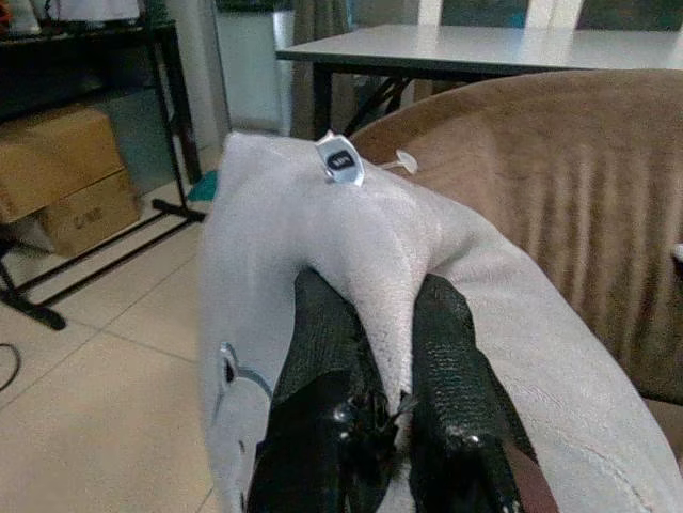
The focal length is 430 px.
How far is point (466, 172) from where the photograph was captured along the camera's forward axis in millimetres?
485

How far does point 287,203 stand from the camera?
4.40 inches

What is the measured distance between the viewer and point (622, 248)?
50.9 centimetres

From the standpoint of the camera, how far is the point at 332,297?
0.072m

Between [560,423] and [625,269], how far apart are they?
502mm

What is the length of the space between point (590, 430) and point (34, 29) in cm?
167.4

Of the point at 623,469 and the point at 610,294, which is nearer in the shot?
the point at 623,469

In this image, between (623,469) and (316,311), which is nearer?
(316,311)

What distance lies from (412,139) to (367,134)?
0.055 m

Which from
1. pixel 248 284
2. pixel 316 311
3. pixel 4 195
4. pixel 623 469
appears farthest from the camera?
pixel 4 195

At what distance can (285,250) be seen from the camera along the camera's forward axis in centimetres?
10.4

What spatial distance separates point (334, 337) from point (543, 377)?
0.229 feet

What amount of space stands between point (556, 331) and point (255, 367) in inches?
3.40

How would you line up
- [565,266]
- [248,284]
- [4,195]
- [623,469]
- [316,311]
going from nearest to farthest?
[316,311] → [623,469] → [248,284] → [565,266] → [4,195]

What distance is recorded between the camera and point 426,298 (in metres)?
0.071

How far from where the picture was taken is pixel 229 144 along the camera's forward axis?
177 mm

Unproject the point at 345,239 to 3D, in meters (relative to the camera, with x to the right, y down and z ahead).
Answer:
(0.000, -0.002, 0.078)

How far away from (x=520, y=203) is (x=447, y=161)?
0.341 feet

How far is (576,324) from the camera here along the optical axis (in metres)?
0.137

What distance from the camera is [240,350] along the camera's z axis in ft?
0.414

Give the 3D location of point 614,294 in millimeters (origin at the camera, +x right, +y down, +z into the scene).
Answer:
(323, 51, 518)

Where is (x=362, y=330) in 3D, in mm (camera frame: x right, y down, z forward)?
(3, 12, 64)

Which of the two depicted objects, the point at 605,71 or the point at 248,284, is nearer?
the point at 248,284
